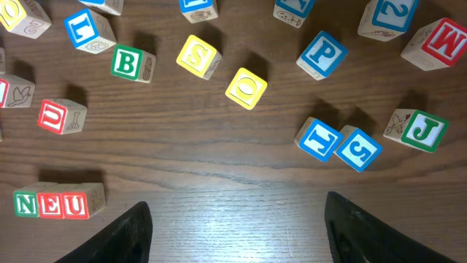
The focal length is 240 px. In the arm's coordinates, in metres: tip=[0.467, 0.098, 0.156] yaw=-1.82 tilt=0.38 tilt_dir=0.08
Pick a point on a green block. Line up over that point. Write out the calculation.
Green block: pixel (427, 127)
Going straight down, the gripper lands at: (251, 153)
Offset right in the image ≈ 0.151 m
Offset up in the image ≈ 0.032 m
Image right, in the arm's axes = (cos(yaw), sin(yaw)) = (cos(-1.82), sin(-1.82)) = (-0.247, -0.969)
Image up, in the arm's axes = (-sin(yaw), cos(yaw)) = (0.969, -0.247)
Move = offset right × image right + offset up × image up = 0.151 × (-0.247, -0.969) + 0.032 × (0.969, -0.247) = (-0.006, -0.154) m
New position = tip + move = (0.467, 0.098) + (-0.006, -0.154) = (0.461, -0.056) m
Distance to move = √((-0.006)² + (-0.154)²) = 0.154 m
Already lined up (within 0.02 m)? 0.154 ≥ 0.02, so no
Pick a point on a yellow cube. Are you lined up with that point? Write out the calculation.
Yellow cube: pixel (246, 87)
Going straight down, the gripper lands at: (251, 153)
Offset right in the image ≈ -0.003 m
Offset up in the image ≈ 0.066 m
Image right, in the arm's axes = (cos(yaw), sin(yaw)) = (cos(-1.82), sin(-1.82)) = (-0.247, -0.969)
Image up, in the arm's axes = (-sin(yaw), cos(yaw)) = (0.969, -0.247)
Move = offset right × image right + offset up × image up = -0.003 × (-0.247, -0.969) + 0.066 × (0.969, -0.247) = (0.065, -0.013) m
New position = tip + move = (0.467, 0.098) + (0.065, -0.013) = (0.532, 0.085) m
Distance to move = √(0.065² + (-0.013)²) = 0.066 m
Lined up (within 0.02 m)? 0.066 ≥ 0.02, so no
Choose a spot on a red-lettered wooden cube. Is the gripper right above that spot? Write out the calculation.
Red-lettered wooden cube: pixel (83, 200)
Going straight down, the gripper lands at: (251, 153)
Offset right in the image ≈ -0.179 m
Offset up in the image ≈ -0.053 m
Image right, in the arm's axes = (cos(yaw), sin(yaw)) = (cos(-1.82), sin(-1.82)) = (-0.247, -0.969)
Image up, in the arm's axes = (-sin(yaw), cos(yaw)) = (0.969, -0.247)
Move = offset right × image right + offset up × image up = -0.179 × (-0.247, -0.969) + (-0.053) × (0.969, -0.247) = (-0.007, 0.187) m
New position = tip + move = (0.467, 0.098) + (-0.007, 0.187) = (0.460, 0.285) m
Distance to move = √((-0.007)² + 0.187²) = 0.187 m
Lined up (within 0.02 m)? 0.187 ≥ 0.02, so no
